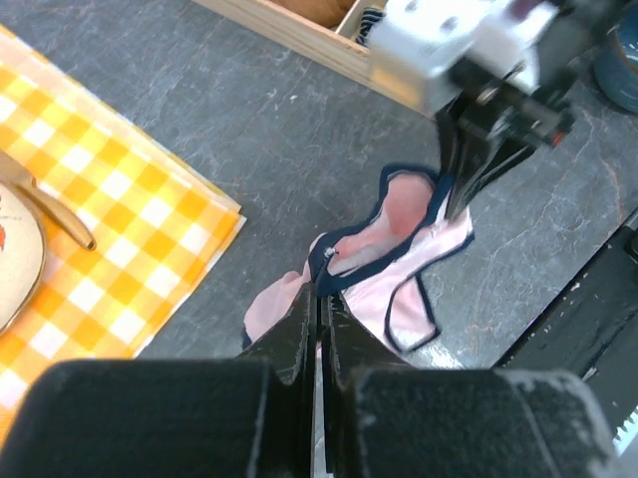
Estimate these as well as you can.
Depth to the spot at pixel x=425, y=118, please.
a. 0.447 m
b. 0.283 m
a. 0.447 m
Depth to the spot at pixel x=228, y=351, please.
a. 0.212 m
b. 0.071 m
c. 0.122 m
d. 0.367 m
d. 0.367 m
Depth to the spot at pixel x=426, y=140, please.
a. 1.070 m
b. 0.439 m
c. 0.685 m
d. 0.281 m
b. 0.439 m
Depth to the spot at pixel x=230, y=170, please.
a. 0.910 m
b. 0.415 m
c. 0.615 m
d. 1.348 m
b. 0.415 m
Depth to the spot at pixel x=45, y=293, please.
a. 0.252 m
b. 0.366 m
b. 0.366 m
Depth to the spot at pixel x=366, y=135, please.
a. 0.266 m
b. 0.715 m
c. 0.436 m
c. 0.436 m
